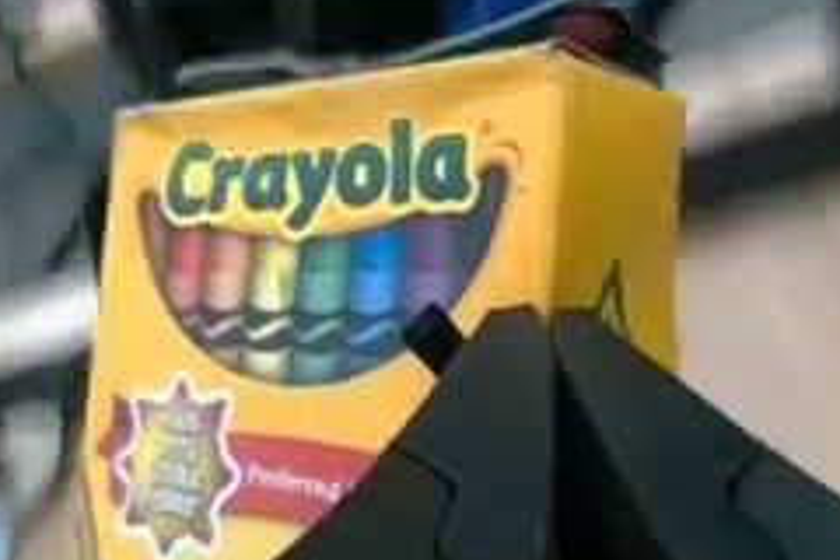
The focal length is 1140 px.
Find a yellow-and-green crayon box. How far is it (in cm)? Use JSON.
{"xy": [460, 183], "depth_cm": 11.4}
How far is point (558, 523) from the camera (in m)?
0.088
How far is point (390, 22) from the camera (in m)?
0.347
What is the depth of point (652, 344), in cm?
12.1
